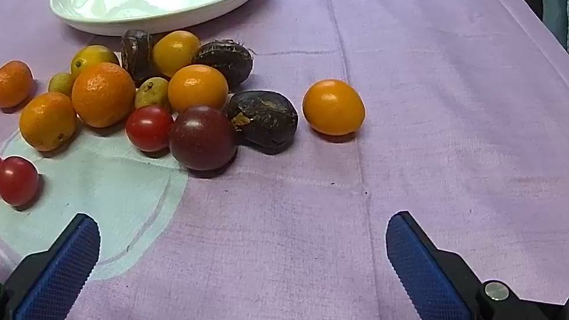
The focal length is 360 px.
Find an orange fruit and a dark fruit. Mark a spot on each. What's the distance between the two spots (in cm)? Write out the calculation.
Orange fruit: pixel (104, 90), depth ≈ 22.1 cm
Dark fruit: pixel (263, 116), depth ≈ 20.4 cm
Difference across the image ≈ 10.3 cm
Depth difference = 22.1 - 20.4 = 1.7 cm
Total distance = √(difference across the image² + depth difference²) = √(10.3² + 1.7²) = 10.4 cm
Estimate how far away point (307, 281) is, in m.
0.155
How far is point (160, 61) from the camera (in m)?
0.263
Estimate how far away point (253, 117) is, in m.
0.203
